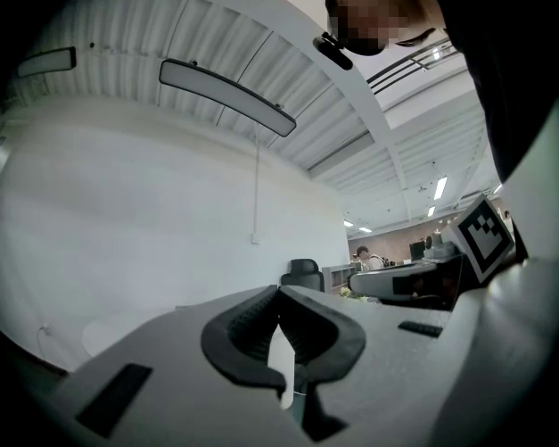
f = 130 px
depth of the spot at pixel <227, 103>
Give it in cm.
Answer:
77.0 centimetres
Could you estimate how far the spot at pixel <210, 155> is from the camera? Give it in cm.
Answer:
109.9 centimetres
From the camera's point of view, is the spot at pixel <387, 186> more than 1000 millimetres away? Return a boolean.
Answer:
true
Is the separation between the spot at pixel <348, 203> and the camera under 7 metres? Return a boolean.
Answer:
true
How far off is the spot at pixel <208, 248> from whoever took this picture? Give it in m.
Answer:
0.917 metres
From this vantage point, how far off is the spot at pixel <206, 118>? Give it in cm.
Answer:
112.0 centimetres
